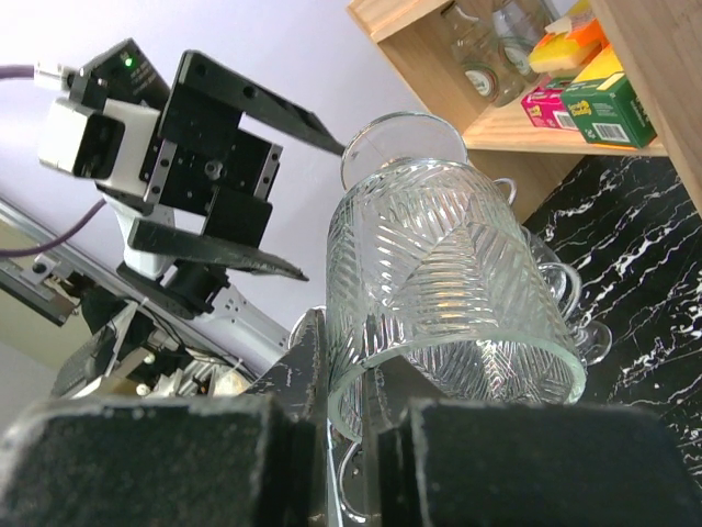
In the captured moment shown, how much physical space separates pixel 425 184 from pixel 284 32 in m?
0.80

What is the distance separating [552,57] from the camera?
466 mm

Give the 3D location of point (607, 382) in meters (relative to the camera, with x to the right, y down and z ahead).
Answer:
(0.298, 0.135, 0.503)

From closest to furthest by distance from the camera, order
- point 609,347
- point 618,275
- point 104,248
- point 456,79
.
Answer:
point 609,347
point 618,275
point 456,79
point 104,248

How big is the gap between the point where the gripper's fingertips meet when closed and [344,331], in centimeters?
3.6

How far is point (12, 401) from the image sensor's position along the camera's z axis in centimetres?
215.3

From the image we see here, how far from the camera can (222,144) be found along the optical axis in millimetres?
312

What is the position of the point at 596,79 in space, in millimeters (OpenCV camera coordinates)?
(227, -177, 400)

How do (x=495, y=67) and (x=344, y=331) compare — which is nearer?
(x=344, y=331)

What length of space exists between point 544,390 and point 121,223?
1.659 feet

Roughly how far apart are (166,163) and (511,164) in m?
0.63

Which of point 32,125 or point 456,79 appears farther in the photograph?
point 32,125

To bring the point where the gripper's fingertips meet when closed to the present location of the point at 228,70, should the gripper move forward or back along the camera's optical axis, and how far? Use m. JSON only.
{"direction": "forward", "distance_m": 0.131}

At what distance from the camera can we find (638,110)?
1.244 feet

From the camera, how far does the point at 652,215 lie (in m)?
0.61

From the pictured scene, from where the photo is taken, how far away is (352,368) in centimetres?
10.2

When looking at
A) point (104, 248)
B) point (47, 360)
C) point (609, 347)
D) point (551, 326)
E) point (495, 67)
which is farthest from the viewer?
point (47, 360)

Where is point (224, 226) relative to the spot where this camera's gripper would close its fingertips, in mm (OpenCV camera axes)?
(-100, -52, 184)

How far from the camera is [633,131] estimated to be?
0.39 meters

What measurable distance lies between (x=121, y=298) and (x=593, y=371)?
3.028ft

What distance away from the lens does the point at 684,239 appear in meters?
0.55

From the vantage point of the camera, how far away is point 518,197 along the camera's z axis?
0.79 m

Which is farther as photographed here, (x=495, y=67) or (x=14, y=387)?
(x=14, y=387)

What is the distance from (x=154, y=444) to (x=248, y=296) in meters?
1.01

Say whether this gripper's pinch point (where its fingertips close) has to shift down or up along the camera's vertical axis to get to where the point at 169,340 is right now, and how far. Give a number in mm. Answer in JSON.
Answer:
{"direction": "down", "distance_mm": 152}

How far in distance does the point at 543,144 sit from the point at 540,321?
1.616 feet

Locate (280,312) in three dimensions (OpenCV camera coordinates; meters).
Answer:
(-0.182, 0.107, 1.041)
